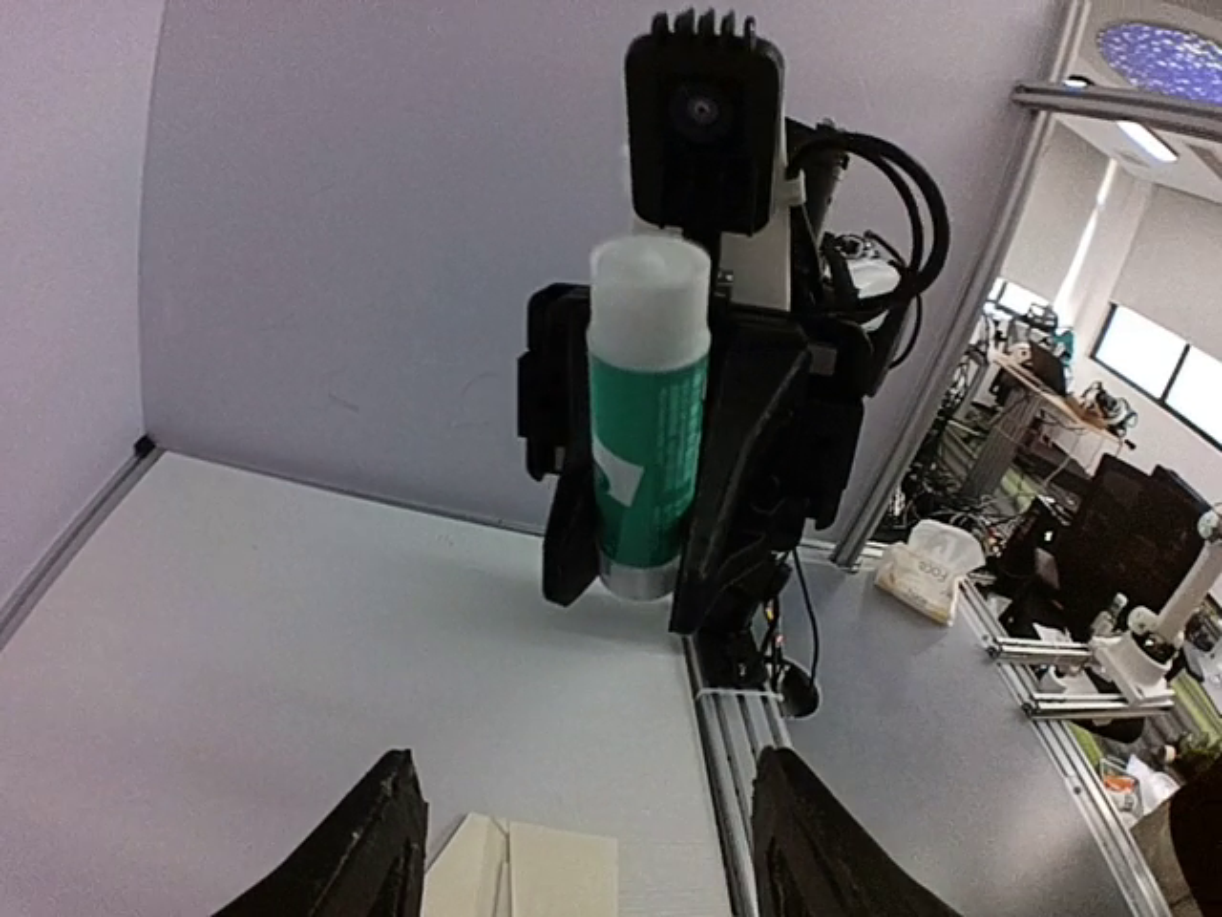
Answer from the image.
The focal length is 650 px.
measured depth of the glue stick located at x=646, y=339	9 centimetres
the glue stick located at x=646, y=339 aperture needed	2 centimetres
